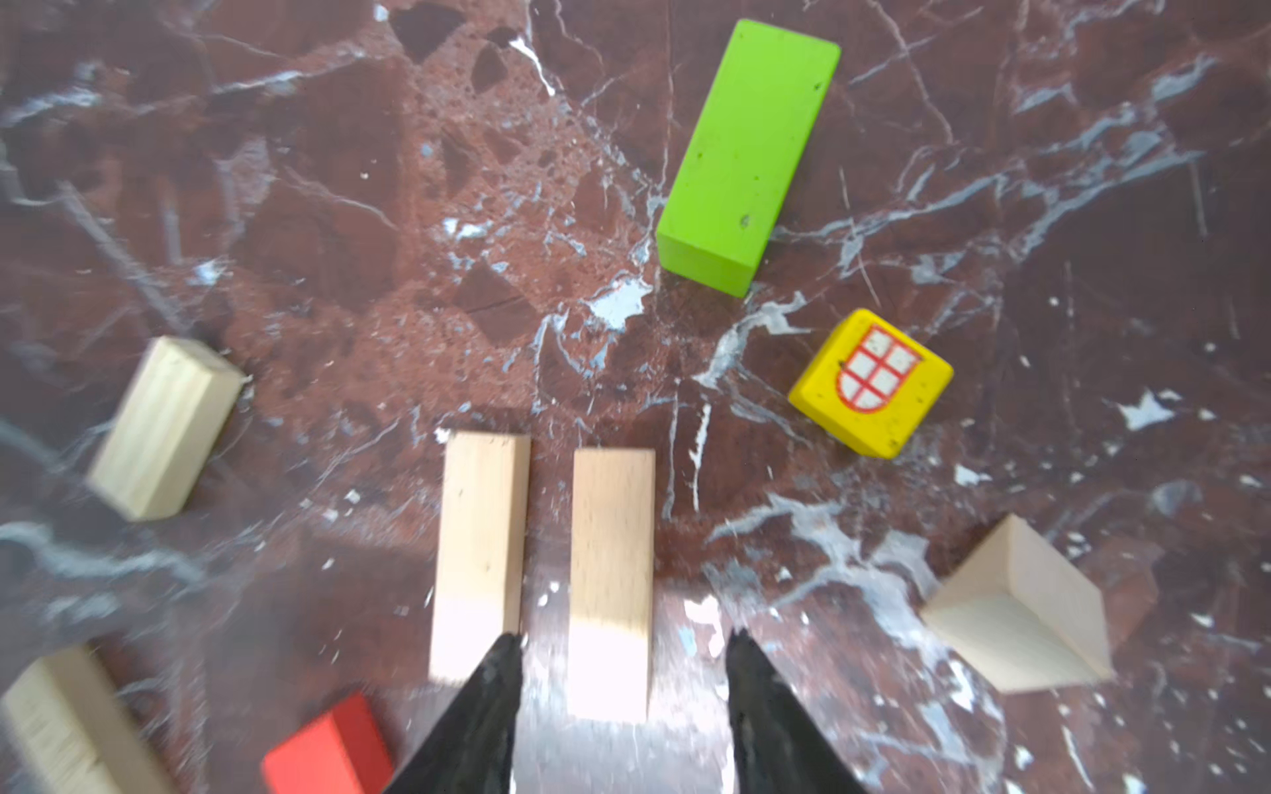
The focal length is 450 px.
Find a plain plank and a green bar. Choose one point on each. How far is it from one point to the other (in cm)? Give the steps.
Plain plank: at (611, 547), depth ≈ 13.8 cm
Green bar: at (774, 73), depth ≈ 12.3 cm
Difference in the image plane ≈ 13.5 cm
Depth difference = 13.8 - 12.3 = 1.5 cm
Distance = sqrt(difference in the image plane^2 + depth difference^2) = sqrt(13.5^2 + 1.5^2) = 13.6 cm
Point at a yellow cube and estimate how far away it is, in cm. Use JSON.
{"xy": [867, 390], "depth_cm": 12.3}
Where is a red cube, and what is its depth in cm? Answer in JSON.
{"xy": [333, 759], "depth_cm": 14.8}
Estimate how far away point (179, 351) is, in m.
0.170
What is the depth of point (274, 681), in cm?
17.1
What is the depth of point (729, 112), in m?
0.124
